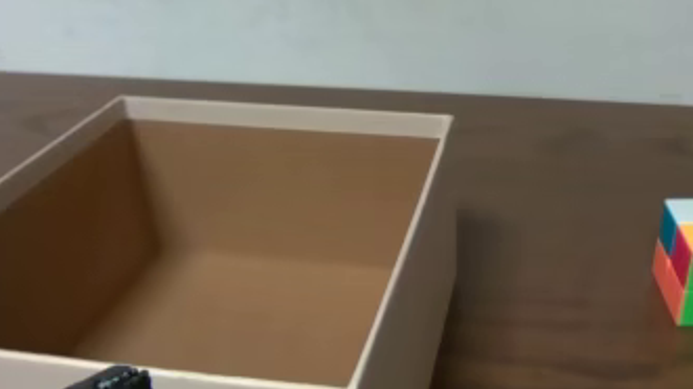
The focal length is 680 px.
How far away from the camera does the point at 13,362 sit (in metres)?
0.219

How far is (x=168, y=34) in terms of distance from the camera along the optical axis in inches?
26.04

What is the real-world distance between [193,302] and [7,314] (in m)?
0.093

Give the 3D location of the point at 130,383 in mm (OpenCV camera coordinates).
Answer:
(-30, 27, 103)

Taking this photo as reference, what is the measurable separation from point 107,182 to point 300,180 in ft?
0.321

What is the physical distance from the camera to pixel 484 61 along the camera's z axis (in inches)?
22.86

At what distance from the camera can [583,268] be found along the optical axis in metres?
0.381

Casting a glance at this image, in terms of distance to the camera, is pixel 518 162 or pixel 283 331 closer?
pixel 283 331

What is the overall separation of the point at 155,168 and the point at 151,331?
0.298 feet

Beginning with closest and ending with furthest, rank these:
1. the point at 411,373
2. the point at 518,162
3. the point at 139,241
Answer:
the point at 411,373 → the point at 139,241 → the point at 518,162

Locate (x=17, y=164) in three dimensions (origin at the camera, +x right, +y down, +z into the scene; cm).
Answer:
(-24.0, -2.3, 55.6)

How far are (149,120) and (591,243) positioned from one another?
0.263 metres

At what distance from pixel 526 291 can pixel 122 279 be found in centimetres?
22.3

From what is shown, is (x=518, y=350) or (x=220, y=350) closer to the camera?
(x=518, y=350)

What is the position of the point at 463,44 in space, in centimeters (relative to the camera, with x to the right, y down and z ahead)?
(10.2, -12.9, 57.8)

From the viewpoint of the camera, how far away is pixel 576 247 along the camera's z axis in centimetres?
39.7

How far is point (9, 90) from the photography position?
2.253 feet

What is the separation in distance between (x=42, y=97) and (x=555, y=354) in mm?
530

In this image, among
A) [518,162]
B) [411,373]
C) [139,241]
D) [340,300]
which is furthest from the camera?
[518,162]

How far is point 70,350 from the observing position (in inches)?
14.43

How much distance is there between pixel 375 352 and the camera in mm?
207

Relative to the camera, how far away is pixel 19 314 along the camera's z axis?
33.2 centimetres

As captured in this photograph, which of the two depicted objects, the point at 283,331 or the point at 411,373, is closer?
the point at 411,373
